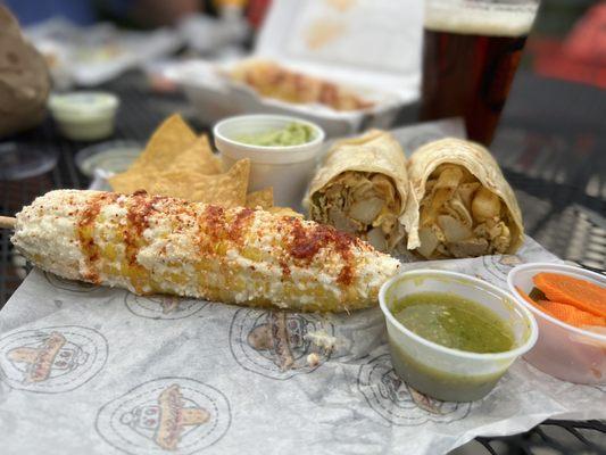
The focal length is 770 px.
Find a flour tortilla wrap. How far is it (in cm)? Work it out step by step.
Pixel: (363, 189)
Edge pixels: (362, 135), (363, 238)
Apparent size = √((363 - 362)² + (238 - 135)²) = 103 px
Physical size ≈ 5.6 cm
Distance = focal length · physical size / apparent size = 770 · 5.6 / 103 = 41.9 cm
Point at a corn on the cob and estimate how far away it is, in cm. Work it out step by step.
Pixel: (199, 251)
Edge pixels: (15, 228), (390, 275)
Apparent size = √((390 - 15)² + (275 - 228)²) = 378 px
Physical size ≈ 18.5 cm
Distance = focal length · physical size / apparent size = 770 · 18.5 / 378 = 37.7 cm
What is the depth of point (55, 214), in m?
0.384
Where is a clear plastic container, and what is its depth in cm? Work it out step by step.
Pixel: (448, 361)
Edge pixels: (383, 313), (516, 357)
Apparent size = √((516 - 383)² + (357 - 313)²) = 140 px
Physical size ≈ 6.2 cm
Distance = focal length · physical size / apparent size = 770 · 6.2 / 140 = 34.1 cm
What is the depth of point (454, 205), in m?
0.416
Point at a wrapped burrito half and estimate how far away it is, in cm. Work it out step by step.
Pixel: (459, 203)
Edge pixels: (420, 148), (497, 253)
Apparent size = √((497 - 420)² + (253 - 148)²) = 130 px
Physical size ≈ 7.0 cm
Distance = focal length · physical size / apparent size = 770 · 7.0 / 130 = 41.5 cm
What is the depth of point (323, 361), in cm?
36.0
